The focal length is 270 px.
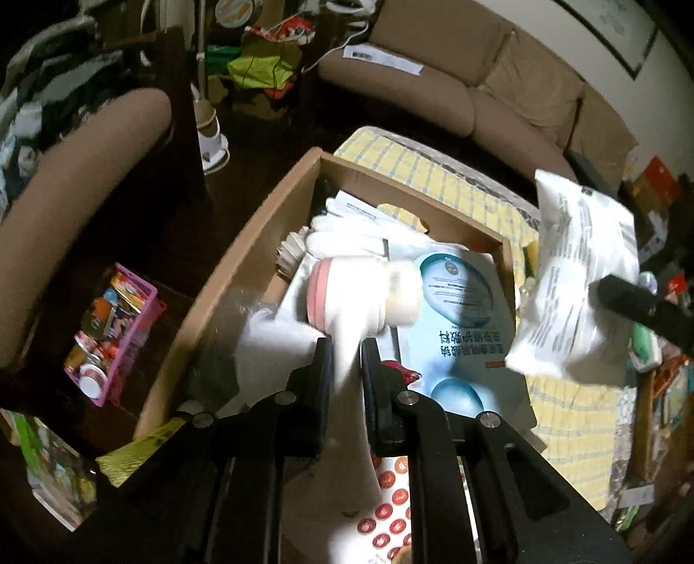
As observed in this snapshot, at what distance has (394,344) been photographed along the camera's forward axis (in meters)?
0.154

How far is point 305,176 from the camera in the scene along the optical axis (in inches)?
8.70

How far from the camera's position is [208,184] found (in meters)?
0.800

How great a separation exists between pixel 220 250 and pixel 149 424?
0.657 m

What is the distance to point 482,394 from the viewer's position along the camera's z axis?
14.9 cm

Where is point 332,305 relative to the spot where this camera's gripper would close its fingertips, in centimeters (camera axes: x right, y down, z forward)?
(-0.6, -2.2, 0.3)

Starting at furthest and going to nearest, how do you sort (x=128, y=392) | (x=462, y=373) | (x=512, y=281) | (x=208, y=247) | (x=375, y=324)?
(x=208, y=247), (x=128, y=392), (x=512, y=281), (x=462, y=373), (x=375, y=324)

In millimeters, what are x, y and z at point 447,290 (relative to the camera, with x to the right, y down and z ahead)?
(76, 7, 188)

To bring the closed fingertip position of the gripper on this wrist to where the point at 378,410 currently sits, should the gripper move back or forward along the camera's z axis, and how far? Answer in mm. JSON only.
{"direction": "back", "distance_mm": 57}

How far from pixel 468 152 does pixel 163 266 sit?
1090 mm

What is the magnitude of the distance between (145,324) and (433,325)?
25.09 inches

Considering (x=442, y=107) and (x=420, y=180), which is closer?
(x=420, y=180)

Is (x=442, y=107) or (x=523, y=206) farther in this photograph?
(x=442, y=107)

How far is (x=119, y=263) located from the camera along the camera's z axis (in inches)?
19.99

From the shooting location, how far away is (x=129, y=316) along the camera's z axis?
46.4cm

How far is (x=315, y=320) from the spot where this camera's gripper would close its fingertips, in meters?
0.021

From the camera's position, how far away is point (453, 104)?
0.742 m

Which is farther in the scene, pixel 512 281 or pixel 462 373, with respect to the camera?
pixel 512 281

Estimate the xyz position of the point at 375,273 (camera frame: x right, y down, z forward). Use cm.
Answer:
(1.6, -0.4, 14.0)

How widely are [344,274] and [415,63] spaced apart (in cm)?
119.5

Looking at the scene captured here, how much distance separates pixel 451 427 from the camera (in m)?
0.068

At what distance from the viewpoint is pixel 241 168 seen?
86.6 centimetres

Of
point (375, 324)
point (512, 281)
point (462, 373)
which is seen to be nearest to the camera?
point (375, 324)

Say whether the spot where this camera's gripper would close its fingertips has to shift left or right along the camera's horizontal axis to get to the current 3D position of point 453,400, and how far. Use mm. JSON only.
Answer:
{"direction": "right", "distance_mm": 67}

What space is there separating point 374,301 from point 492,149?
97.1 centimetres

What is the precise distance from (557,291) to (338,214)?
172 millimetres

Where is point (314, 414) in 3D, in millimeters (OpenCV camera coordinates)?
(-9, 40, 73)
